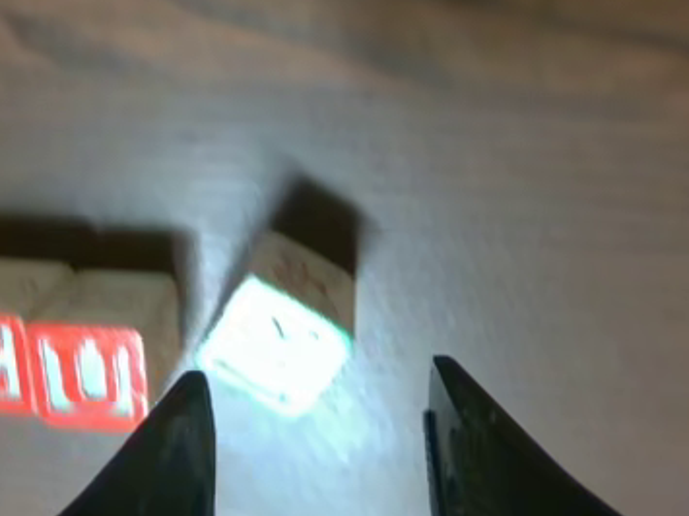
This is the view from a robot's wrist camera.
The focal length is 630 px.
distance from camera to the askew cube at (282, 330)? In cm, please. Round it. Answer: 14 centimetres
